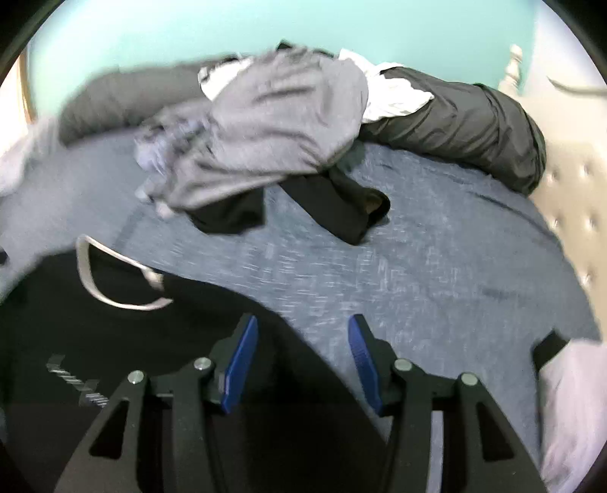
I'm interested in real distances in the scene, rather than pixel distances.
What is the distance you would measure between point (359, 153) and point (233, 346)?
0.487m

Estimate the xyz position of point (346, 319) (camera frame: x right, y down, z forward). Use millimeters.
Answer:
(42, 58, 223)

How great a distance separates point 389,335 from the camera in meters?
0.214

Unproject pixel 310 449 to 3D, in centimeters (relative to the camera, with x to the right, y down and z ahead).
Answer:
(0.5, 13.7, 12.7)

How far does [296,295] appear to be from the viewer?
23.6 cm

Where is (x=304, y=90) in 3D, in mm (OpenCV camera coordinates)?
(2, -321, 357)

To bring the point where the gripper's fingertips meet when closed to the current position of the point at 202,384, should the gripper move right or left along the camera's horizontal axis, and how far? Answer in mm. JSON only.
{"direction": "left", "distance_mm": 36}

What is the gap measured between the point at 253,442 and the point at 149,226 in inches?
11.75

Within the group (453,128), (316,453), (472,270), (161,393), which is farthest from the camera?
(453,128)

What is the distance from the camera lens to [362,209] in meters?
0.280

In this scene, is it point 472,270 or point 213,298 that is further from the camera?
point 472,270

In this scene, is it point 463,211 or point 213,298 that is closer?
point 213,298

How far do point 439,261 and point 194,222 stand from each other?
33.3 cm

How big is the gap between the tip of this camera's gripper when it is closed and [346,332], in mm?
100

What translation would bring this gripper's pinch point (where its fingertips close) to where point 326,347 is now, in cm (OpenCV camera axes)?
(2.0, 4.3, 7.4)

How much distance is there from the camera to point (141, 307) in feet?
0.632

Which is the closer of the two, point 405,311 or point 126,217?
point 405,311

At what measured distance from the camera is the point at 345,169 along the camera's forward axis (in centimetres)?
41.1

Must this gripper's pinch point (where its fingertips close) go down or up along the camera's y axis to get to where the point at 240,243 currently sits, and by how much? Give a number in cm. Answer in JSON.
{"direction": "up", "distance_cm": 5.7}

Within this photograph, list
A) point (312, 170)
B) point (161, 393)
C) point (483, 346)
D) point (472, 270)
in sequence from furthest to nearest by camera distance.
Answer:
point (312, 170) → point (472, 270) → point (483, 346) → point (161, 393)

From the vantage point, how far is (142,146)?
16.30 inches

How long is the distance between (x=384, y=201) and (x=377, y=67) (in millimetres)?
576

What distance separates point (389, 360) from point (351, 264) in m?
0.193

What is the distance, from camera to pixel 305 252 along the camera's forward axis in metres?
0.274

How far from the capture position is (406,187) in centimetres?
39.3

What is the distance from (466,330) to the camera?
0.216 meters

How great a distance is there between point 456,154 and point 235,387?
66.4 cm
